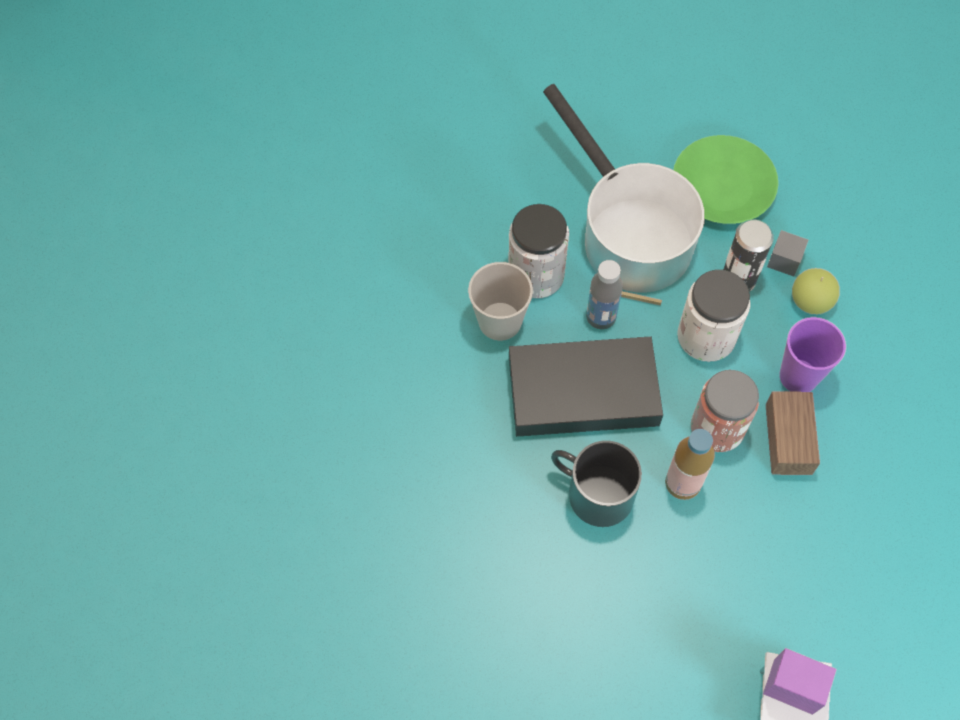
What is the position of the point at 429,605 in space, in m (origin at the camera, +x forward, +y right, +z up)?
(1.653, -0.068, -0.329)

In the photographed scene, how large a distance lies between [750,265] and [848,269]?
0.197 meters

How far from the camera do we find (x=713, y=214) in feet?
6.221

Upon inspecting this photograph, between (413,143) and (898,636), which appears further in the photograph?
(413,143)

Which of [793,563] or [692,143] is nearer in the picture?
[793,563]

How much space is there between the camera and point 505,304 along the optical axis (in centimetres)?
184.2

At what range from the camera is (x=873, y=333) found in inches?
71.68

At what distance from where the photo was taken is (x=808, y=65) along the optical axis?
203.1 centimetres

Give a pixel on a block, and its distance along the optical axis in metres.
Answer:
(799, 681), 1.476 metres

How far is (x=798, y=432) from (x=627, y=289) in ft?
1.098

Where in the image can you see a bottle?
(604, 296)

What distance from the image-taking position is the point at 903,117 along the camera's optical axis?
198.5cm

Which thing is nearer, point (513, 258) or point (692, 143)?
point (513, 258)

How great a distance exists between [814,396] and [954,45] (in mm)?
704

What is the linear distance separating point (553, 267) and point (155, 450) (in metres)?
0.625

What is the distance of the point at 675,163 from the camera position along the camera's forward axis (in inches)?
75.68

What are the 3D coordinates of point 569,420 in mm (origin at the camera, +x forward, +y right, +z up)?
(1720, 125, -84)

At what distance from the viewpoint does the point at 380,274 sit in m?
1.870

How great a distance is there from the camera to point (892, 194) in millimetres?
1923
